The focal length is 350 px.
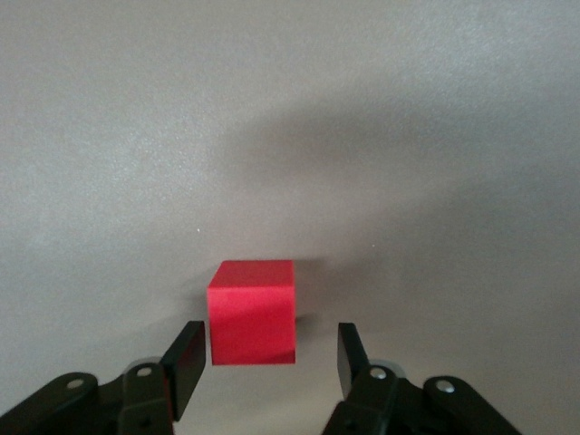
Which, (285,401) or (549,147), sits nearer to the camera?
(549,147)

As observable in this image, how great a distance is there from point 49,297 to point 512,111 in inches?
9.50

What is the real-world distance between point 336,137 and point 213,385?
14.2cm

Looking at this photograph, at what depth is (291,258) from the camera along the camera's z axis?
17.2cm

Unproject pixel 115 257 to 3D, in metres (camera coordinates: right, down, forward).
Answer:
(-0.087, 0.018, 0.171)

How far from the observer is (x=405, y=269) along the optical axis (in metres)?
0.17

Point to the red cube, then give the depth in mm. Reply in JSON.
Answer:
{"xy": [253, 313], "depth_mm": 139}

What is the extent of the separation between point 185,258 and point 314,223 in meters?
0.07

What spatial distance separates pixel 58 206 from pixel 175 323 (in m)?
0.08

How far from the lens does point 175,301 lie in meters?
0.18

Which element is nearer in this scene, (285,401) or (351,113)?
(351,113)

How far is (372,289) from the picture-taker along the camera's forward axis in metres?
0.17

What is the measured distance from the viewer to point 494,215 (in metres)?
0.17

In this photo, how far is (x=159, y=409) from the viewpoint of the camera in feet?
0.29

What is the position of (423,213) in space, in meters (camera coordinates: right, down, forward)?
(0.063, -0.004, 0.169)

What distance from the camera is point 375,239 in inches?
6.72

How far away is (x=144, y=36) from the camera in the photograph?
0.15m
